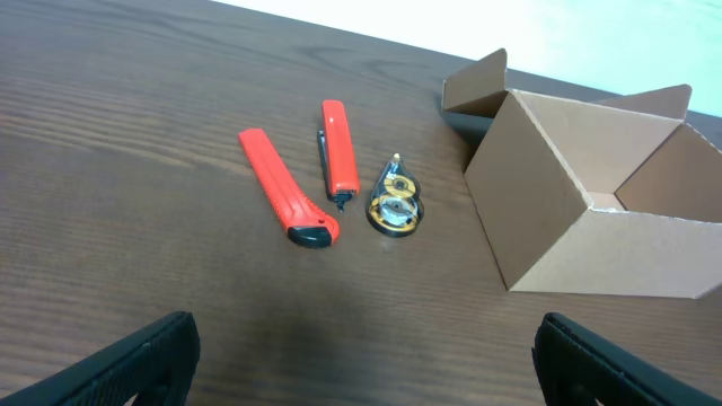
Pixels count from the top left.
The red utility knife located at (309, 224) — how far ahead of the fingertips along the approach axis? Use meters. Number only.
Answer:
0.161
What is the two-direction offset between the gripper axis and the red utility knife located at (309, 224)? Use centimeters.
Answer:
left by 3.9, down by 5.9
